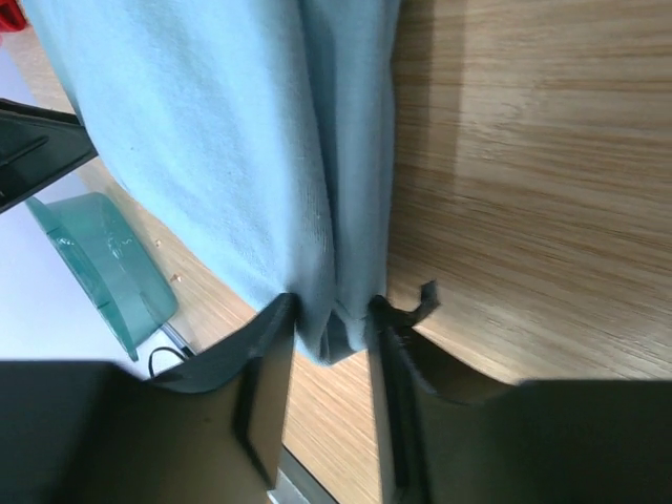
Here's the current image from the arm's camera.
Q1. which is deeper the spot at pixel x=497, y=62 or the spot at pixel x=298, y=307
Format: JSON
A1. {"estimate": "spot at pixel x=298, y=307"}

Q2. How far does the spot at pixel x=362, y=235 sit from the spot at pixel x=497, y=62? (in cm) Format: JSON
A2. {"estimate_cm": 5.9}

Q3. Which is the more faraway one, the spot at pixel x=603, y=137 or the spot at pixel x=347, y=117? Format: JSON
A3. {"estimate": "spot at pixel x=347, y=117"}

